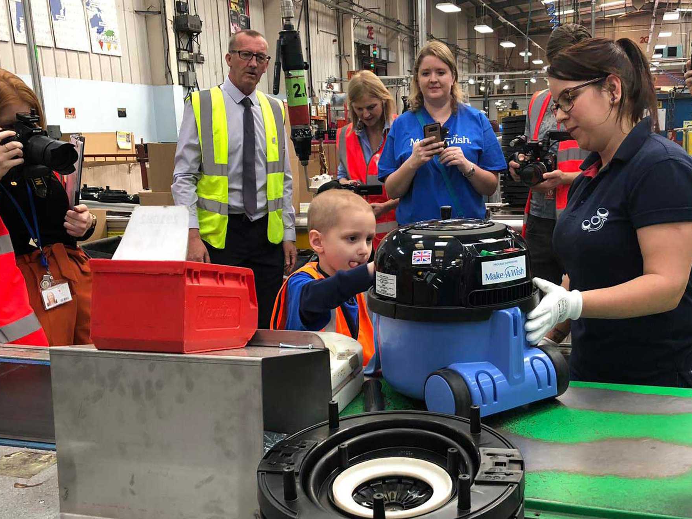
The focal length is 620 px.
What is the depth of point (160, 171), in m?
3.754
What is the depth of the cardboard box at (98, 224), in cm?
317.8
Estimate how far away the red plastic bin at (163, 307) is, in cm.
75.6
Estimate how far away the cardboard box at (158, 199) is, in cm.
367.2
